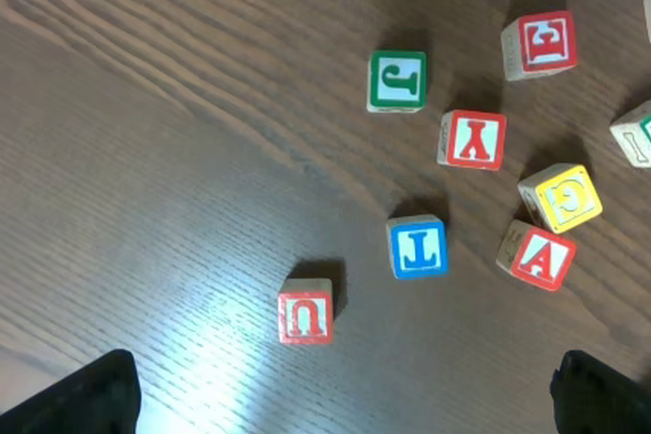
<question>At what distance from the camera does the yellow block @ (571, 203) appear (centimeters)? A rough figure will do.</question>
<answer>~27 cm</answer>
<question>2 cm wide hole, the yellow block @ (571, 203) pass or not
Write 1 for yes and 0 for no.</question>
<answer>0</answer>
